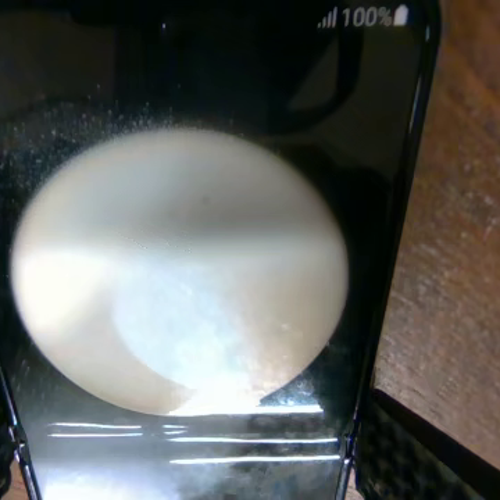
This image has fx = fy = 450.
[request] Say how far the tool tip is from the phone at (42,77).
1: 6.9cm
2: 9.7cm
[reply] 1
